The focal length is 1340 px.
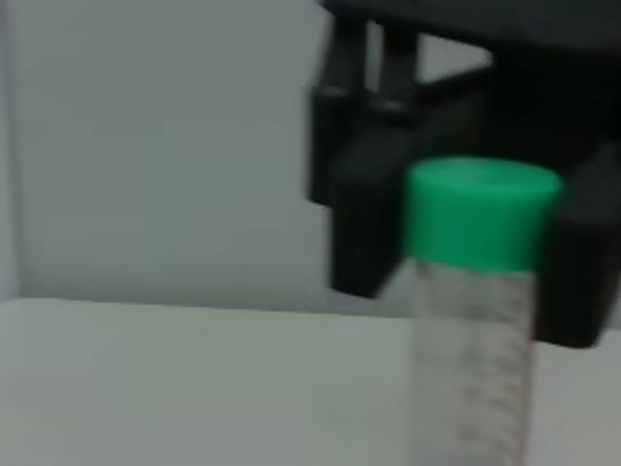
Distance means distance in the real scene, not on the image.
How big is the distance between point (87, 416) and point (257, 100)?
0.229m

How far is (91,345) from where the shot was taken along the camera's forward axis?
79.2cm

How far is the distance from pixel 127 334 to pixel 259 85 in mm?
171

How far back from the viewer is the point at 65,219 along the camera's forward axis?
0.853 meters

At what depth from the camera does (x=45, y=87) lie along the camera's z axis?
32.51 inches

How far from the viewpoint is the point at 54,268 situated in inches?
34.04

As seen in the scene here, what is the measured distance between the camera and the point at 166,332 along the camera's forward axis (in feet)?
2.675

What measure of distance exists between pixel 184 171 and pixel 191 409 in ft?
0.605

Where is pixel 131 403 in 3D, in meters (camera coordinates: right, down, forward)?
(-0.095, 0.091, 0.712)

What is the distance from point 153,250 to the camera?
0.852m

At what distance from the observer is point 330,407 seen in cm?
71.3

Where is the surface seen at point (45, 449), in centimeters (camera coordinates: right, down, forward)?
(-13.0, 10.7, 65.1)

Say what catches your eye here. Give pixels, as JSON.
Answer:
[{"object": "test tube", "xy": [471, 429]}]

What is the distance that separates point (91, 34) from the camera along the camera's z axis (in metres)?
0.811
